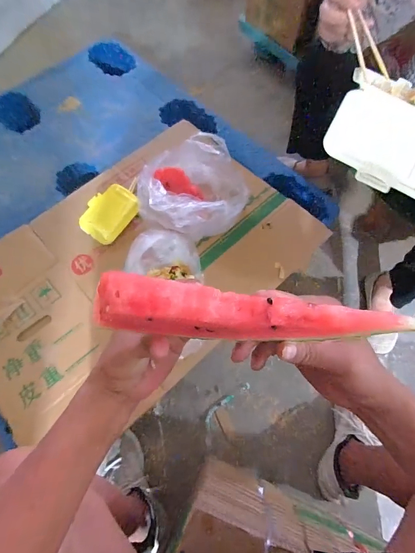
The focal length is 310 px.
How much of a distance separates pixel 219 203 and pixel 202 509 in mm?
568

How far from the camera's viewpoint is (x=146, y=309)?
0.184 metres

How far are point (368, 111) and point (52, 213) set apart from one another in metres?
0.800

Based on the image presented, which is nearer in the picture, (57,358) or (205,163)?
(57,358)

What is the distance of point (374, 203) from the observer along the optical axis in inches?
35.47

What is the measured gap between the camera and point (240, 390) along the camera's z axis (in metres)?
0.845

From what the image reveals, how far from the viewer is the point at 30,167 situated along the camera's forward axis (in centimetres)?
100.6

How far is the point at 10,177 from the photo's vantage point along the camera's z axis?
98.4 centimetres

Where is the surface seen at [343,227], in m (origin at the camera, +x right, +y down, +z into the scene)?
(0.441, -0.160, 1.004)

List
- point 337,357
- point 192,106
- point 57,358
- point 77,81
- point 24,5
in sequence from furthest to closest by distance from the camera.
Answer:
point 24,5 → point 77,81 → point 192,106 → point 57,358 → point 337,357

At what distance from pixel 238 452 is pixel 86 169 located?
92.3 cm

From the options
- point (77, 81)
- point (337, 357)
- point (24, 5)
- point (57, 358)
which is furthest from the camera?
point (24, 5)

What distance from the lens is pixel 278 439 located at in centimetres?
77.7

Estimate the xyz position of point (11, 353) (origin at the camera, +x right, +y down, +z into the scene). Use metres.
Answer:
(-0.456, 0.180, 0.721)

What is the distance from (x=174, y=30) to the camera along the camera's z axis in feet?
5.208

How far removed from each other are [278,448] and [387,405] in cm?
59.3

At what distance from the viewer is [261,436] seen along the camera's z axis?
77.6cm

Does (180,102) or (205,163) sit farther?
(180,102)

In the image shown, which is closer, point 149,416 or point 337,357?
point 337,357

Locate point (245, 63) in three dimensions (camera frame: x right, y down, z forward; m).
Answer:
(0.160, -0.899, 1.302)

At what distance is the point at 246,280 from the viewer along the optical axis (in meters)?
0.856

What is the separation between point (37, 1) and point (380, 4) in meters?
1.639

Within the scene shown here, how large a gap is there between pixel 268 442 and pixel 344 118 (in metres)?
0.723
